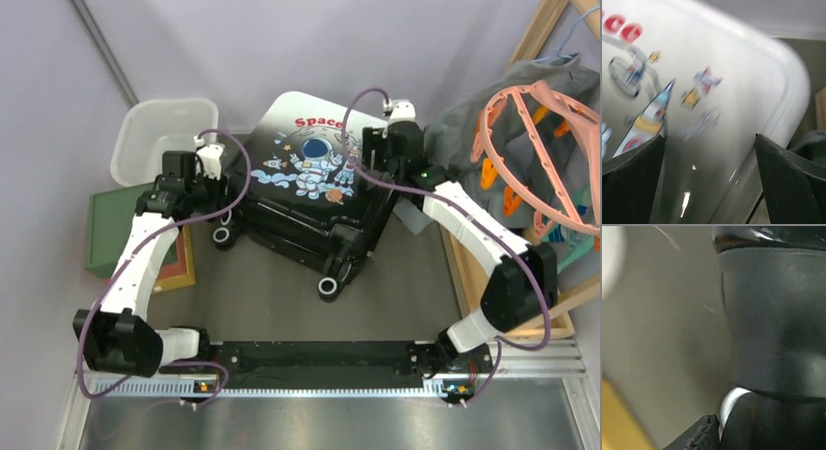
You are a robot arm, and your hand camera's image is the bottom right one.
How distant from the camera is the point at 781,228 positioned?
116 millimetres

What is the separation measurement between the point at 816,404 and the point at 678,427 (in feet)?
0.774

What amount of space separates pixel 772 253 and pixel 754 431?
0.191 feet

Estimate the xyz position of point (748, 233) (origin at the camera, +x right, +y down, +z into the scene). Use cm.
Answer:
(1.1, -3.1, 11.9)

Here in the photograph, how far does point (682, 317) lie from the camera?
13.60 inches

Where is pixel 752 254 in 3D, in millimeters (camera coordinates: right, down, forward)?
(12, -25, 121)

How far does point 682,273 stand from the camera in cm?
34.6

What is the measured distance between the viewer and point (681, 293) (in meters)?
0.346

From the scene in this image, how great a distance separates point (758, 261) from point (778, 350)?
28mm

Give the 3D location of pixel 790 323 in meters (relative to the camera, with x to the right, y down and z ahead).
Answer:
(0.024, -0.004, 0.118)

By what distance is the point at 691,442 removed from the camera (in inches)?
4.38

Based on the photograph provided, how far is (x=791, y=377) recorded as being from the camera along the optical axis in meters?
0.119

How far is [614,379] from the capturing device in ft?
1.172

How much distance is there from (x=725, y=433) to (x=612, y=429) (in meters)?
0.198

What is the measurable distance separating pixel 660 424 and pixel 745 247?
256mm

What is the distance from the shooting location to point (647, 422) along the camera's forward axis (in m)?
0.351

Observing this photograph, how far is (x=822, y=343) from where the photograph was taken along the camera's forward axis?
0.116 meters
